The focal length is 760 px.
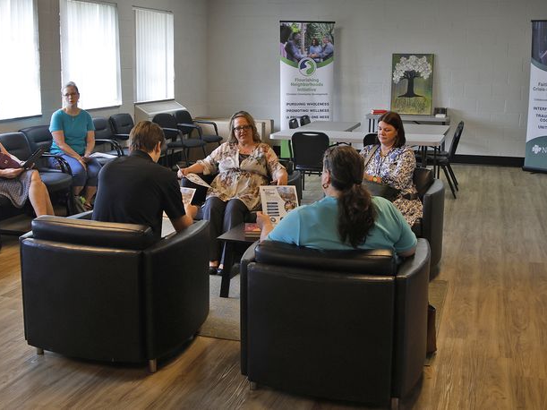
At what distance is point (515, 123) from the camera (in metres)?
10.7

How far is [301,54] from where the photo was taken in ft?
36.2

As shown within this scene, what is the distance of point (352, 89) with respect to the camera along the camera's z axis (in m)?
11.4

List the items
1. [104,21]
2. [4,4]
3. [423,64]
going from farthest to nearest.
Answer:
[423,64] > [104,21] > [4,4]

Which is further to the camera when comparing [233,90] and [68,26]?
[233,90]

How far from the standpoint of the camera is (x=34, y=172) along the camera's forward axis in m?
6.25

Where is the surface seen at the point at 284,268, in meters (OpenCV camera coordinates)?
(0.05, 0.27, 3.24)

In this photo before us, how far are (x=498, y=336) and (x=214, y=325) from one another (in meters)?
1.59

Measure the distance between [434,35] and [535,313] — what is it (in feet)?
23.0

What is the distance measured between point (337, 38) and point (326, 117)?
121 centimetres

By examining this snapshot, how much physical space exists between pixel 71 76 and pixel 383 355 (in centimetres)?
638

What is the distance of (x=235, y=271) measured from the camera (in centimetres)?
537

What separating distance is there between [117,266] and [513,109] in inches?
332

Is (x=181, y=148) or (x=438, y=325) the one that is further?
(x=181, y=148)

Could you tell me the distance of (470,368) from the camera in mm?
3763

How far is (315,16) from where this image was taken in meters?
11.4

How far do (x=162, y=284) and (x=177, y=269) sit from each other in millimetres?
131

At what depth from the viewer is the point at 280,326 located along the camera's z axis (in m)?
3.28

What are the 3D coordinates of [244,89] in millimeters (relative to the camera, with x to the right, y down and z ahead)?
(-450, -1824, 11964)

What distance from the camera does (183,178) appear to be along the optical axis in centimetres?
569

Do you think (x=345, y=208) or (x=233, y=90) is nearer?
(x=345, y=208)

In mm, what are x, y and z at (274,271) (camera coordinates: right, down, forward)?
(4, 284, 3235)

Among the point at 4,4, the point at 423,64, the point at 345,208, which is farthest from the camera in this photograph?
the point at 423,64
